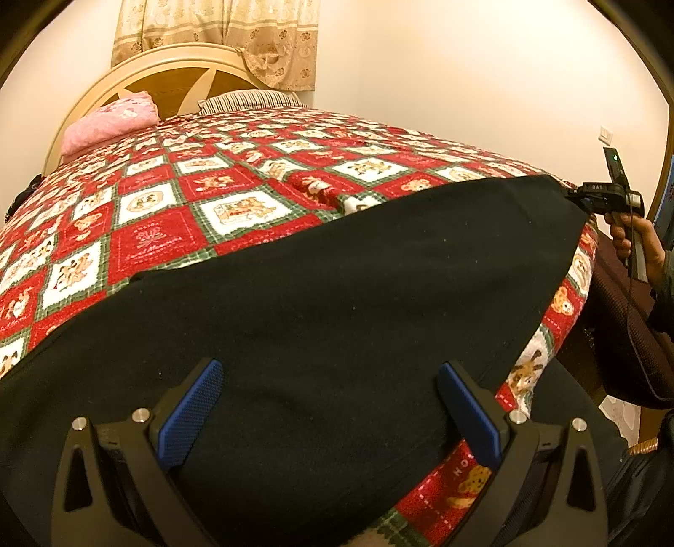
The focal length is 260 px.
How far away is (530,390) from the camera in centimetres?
15.0

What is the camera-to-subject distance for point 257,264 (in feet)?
0.48

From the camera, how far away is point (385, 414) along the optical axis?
97 mm

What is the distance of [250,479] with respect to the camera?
0.244 ft

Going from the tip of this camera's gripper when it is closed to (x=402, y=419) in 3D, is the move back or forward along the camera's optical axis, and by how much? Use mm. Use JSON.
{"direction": "back", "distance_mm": 35}

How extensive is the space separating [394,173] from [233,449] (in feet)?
1.02

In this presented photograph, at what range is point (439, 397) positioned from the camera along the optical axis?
0.337 feet

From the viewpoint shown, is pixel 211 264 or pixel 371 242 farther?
pixel 371 242

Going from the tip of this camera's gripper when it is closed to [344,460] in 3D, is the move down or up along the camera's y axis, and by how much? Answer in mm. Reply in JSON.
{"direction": "down", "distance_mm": 32}

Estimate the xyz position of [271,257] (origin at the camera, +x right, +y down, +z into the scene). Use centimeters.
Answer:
(-3.4, -1.9, 15.2)

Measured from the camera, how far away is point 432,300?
5.56 inches

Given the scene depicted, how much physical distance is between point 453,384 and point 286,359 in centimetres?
7.4

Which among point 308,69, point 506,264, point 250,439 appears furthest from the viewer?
point 308,69

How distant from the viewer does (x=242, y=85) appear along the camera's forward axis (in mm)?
1261

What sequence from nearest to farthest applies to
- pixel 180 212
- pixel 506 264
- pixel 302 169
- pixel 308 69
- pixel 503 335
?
pixel 503 335, pixel 506 264, pixel 180 212, pixel 302 169, pixel 308 69

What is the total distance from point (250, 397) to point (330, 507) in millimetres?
57

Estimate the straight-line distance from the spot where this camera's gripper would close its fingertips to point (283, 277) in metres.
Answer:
0.05

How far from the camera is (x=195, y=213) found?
8.90 inches

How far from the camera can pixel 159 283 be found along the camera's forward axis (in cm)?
12.5

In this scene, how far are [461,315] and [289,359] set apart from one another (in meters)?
0.10

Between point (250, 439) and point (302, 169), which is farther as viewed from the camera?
point (302, 169)

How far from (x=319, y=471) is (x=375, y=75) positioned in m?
2.35

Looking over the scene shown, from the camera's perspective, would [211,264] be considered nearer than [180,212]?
Yes

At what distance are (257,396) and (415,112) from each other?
201.9 cm

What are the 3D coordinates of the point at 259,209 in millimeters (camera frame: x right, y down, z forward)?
(-68, -77, 239)

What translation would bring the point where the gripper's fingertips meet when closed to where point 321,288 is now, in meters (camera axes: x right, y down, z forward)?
(-0.004, -0.034, 0.006)

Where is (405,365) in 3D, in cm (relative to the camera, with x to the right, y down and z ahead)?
(3.6, 3.6, 11.5)
